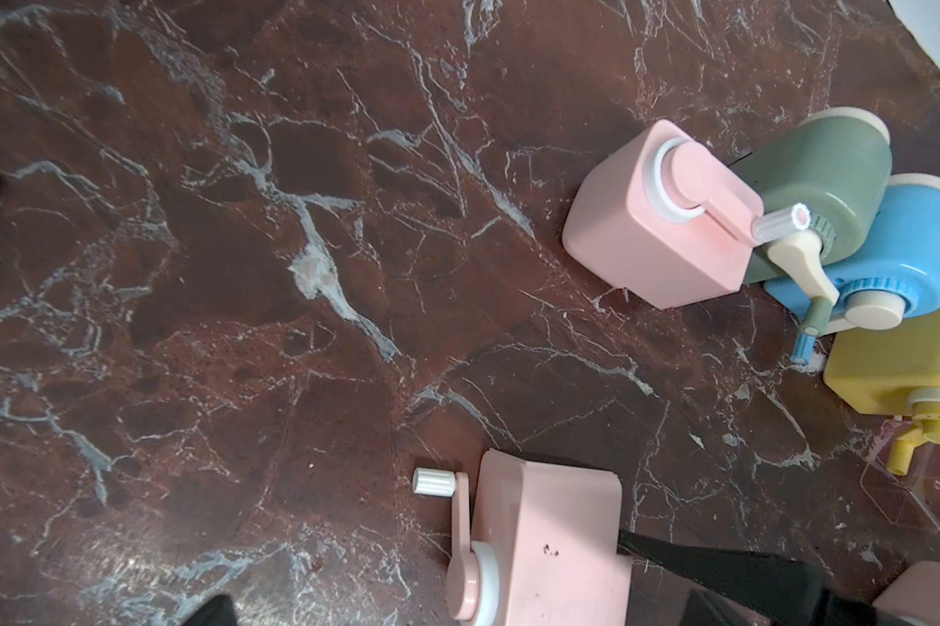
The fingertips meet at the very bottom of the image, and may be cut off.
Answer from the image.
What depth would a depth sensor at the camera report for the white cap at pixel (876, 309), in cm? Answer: 26.0
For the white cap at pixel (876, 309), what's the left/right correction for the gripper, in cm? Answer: 23.7 to the right
